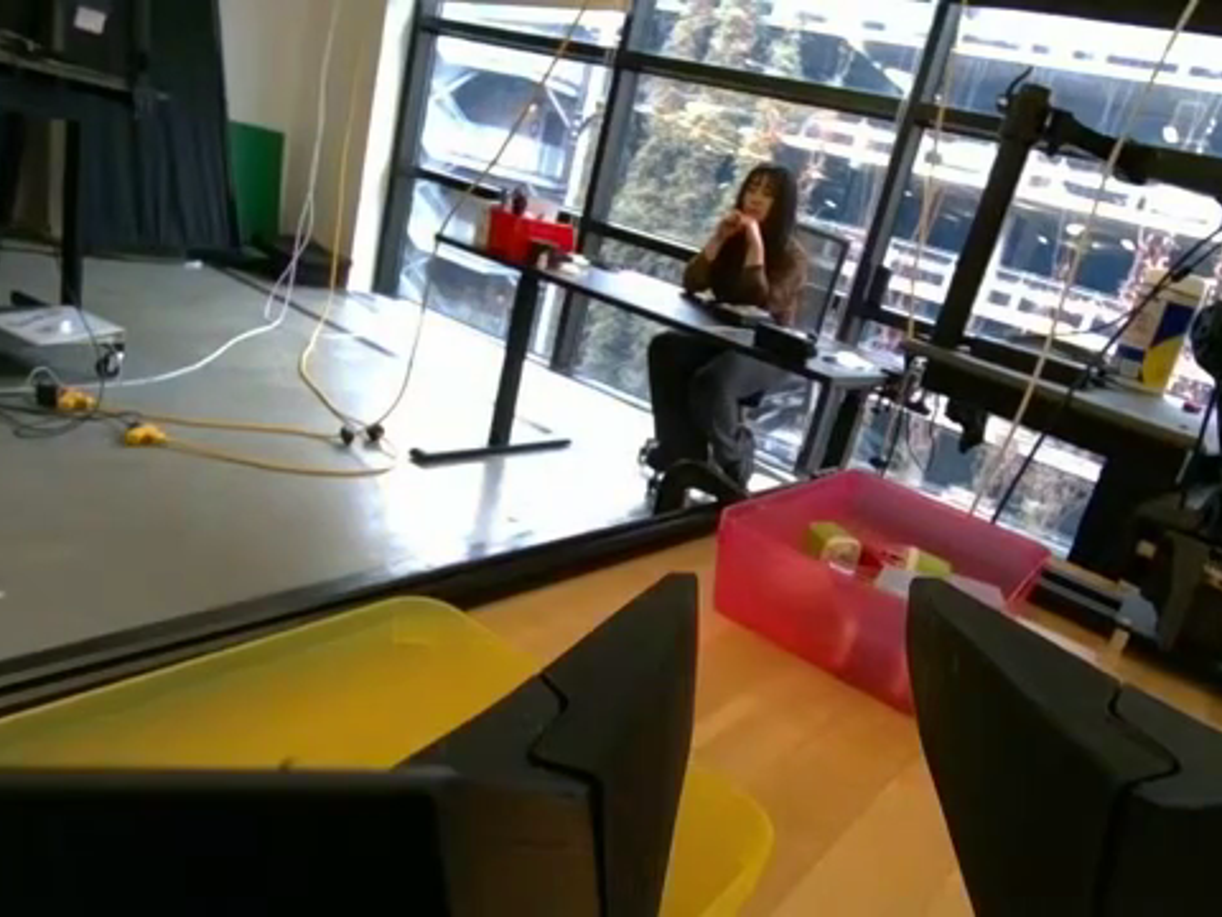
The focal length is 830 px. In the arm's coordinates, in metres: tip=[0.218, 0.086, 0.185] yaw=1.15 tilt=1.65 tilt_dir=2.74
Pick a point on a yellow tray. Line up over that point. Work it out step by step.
Yellow tray: pixel (339, 691)
Going straight down, the gripper lands: below the image
Offset right in the image ≈ -0.121 m
Offset up in the image ≈ 0.194 m
Image right, in the arm's axes = (cos(yaw), sin(yaw)) = (cos(1.15), sin(1.15)) = (0.408, 0.913)
Image up, in the arm's axes = (-sin(yaw), cos(yaw)) = (-0.913, 0.408)
Move = offset right × image right + offset up × image up = -0.121 × (0.408, 0.913) + 0.194 × (-0.913, 0.408) = (-0.226, -0.031) m
Target = tip + move = (0.218, 0.086) + (-0.226, -0.031) = (-0.008, 0.055) m
Distance to move = √((-0.226)² + (-0.031)²) = 0.228 m
Lined up before the move (within 0.02 m)? 0.228 ≥ 0.02, so no
